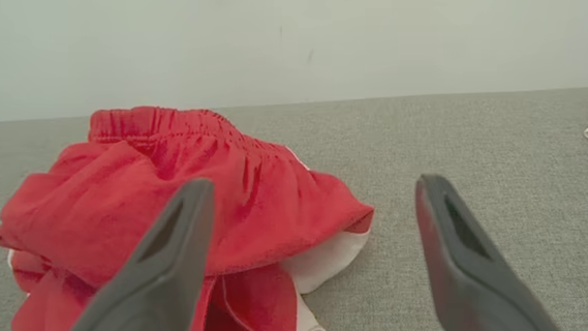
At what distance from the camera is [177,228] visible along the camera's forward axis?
99 millimetres

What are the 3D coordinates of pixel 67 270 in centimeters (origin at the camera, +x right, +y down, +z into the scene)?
(-9.4, 4.4, 21.7)

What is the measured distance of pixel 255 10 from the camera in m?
0.63

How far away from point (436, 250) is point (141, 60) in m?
0.66

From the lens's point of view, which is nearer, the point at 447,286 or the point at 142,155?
the point at 447,286

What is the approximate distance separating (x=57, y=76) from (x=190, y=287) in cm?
71.5

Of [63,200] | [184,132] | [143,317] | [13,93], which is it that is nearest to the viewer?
[143,317]

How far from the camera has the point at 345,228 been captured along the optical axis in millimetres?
236

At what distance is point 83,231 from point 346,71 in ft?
1.61

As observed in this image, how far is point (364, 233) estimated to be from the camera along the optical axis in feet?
0.82

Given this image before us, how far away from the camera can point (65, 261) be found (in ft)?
0.67

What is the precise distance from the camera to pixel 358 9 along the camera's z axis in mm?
607

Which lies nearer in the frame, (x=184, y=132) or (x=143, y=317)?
(x=143, y=317)

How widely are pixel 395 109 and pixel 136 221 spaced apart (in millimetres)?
298

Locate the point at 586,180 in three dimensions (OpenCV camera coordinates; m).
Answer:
(0.184, 0.009, 0.303)

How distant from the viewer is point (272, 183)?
230 millimetres

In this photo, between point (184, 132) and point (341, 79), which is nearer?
point (184, 132)

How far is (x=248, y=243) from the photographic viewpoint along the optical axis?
0.21 m

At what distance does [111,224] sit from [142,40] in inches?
20.90

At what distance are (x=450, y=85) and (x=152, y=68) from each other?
0.39m

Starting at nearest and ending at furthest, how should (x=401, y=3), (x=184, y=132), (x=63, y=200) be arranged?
1. (x=63, y=200)
2. (x=184, y=132)
3. (x=401, y=3)

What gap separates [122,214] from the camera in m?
0.20

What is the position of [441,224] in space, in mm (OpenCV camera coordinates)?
(28, 11, 93)
